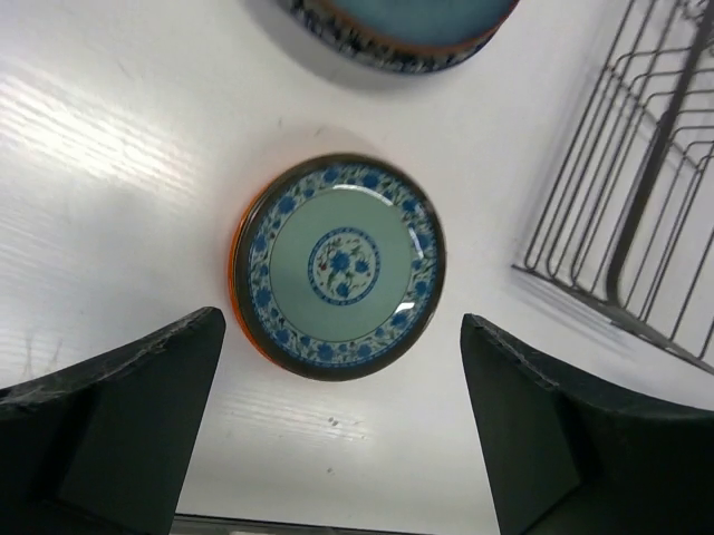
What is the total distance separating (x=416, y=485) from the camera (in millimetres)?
382

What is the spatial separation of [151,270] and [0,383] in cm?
9.5

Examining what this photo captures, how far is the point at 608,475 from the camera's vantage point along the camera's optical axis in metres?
0.061

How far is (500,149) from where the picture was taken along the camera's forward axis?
0.365m

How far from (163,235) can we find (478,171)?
0.243 metres

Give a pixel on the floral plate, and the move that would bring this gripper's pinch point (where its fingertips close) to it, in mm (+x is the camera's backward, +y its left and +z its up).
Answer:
(339, 265), offset (-148, 6, 21)

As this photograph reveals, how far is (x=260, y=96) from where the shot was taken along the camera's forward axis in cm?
26.9

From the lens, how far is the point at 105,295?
0.810ft

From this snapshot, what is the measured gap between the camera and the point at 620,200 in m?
0.449

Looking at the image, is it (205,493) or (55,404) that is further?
(205,493)

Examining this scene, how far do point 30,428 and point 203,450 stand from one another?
0.249 meters

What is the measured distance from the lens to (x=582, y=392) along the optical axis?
0.257 ft

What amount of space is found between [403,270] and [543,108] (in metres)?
0.201

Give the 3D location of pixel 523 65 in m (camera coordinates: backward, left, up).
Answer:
(-0.362, -0.139, 0.172)

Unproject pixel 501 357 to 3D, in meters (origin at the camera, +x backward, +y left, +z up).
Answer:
(-0.105, -0.035, -0.021)

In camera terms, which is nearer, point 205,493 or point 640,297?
point 205,493

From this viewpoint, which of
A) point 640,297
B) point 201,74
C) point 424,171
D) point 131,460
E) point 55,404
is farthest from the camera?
point 640,297

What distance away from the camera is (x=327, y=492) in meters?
0.339
